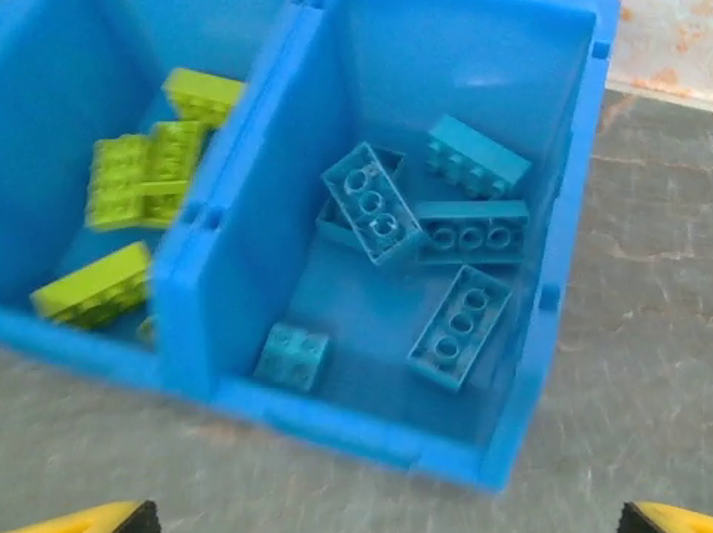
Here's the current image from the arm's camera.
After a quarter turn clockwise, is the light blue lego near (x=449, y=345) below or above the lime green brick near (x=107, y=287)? below
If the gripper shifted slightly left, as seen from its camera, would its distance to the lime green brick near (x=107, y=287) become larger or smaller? smaller
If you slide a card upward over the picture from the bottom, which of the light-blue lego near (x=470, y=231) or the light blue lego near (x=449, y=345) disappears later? the light-blue lego
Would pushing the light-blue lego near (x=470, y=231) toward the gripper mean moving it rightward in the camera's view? no
